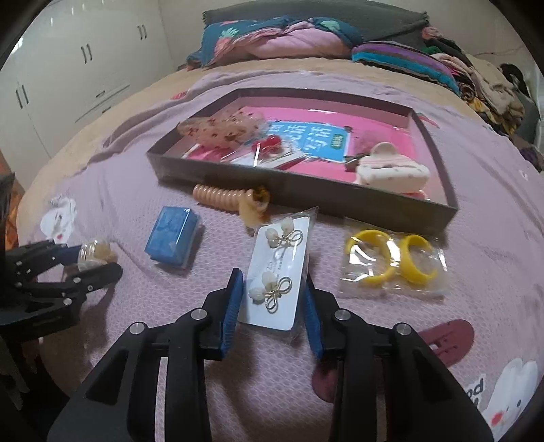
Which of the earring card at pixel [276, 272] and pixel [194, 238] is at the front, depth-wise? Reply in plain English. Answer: The earring card at pixel [276, 272].
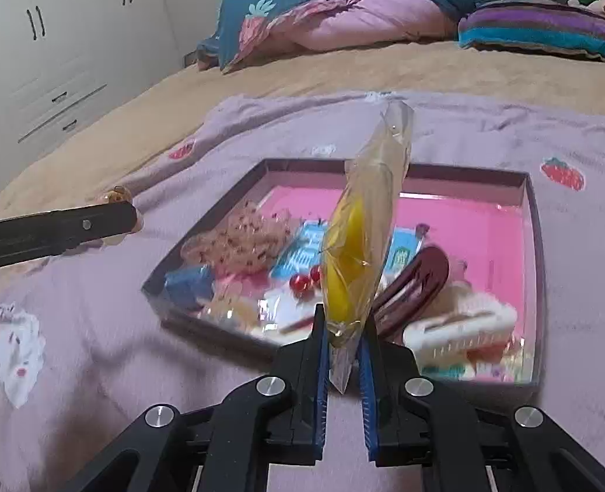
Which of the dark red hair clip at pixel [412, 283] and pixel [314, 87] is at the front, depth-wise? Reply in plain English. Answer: The dark red hair clip at pixel [412, 283].
